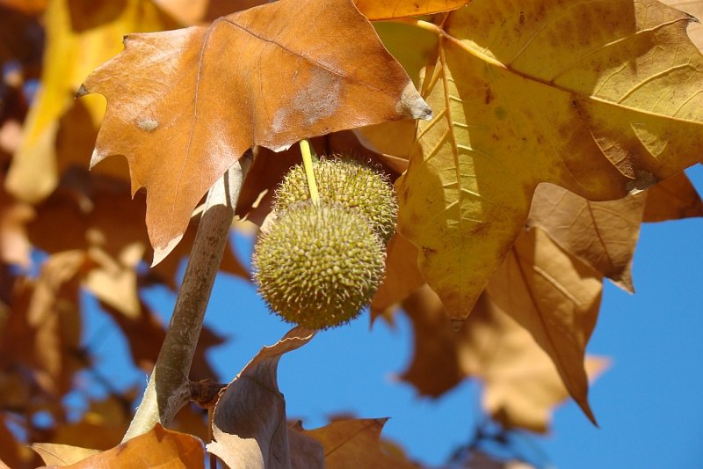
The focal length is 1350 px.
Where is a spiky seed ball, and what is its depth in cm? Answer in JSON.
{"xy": [319, 265], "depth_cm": 29.6}
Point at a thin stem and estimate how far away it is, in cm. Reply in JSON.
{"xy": [191, 308], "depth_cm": 29.8}
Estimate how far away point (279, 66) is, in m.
0.289
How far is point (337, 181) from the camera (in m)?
0.310
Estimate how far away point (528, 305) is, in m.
0.370
